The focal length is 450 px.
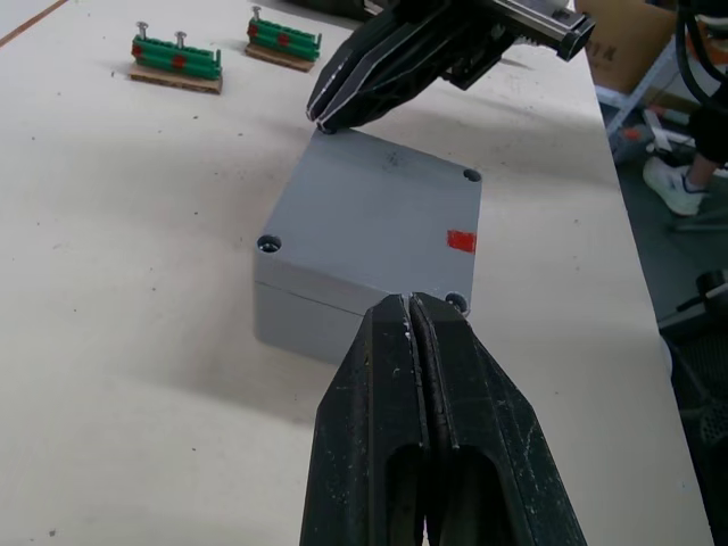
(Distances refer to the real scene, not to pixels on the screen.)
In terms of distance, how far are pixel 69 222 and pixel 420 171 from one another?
0.153 m

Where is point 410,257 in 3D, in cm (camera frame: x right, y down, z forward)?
(1.4, -0.4, 14.2)

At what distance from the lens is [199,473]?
148 mm

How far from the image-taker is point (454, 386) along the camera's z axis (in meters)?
0.065

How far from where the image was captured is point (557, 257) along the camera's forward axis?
0.823 ft

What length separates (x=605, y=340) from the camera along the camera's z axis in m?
0.223

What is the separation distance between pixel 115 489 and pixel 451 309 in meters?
0.128

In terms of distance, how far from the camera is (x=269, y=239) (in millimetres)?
146

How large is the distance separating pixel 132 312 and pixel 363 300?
0.318 feet

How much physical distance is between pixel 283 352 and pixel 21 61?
227 mm

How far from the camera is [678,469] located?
19.0 cm

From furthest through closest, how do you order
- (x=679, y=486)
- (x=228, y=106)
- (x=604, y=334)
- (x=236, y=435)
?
(x=228, y=106), (x=604, y=334), (x=679, y=486), (x=236, y=435)

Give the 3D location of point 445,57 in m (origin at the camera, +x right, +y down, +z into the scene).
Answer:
(0.033, -0.089, 0.186)

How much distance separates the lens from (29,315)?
166 millimetres

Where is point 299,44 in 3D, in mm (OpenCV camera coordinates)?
(-44, -148, 293)

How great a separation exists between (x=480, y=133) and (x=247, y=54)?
0.543 feet

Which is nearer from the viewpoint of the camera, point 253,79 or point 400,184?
point 400,184

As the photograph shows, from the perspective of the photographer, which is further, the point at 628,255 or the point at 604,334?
the point at 628,255

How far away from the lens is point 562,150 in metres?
0.316

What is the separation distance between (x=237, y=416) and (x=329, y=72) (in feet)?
0.455

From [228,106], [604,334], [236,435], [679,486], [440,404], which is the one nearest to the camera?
[440,404]

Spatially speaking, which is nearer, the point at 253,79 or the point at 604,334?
the point at 604,334

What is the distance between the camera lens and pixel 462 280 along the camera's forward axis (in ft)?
0.462
